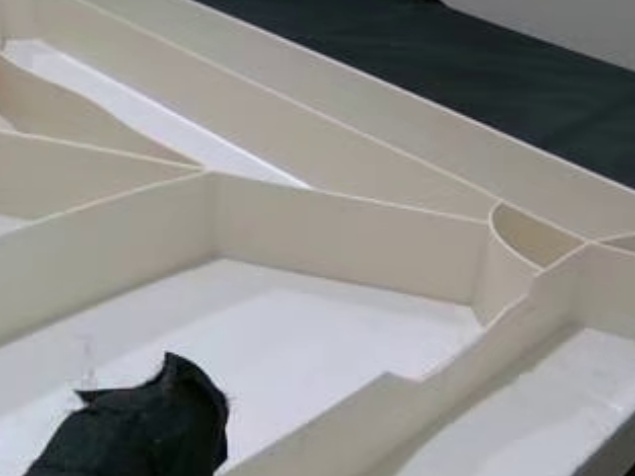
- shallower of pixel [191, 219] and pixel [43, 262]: Pixel [43, 262]
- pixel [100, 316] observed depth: 27.4 centimetres
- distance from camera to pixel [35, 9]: 52.2 centimetres
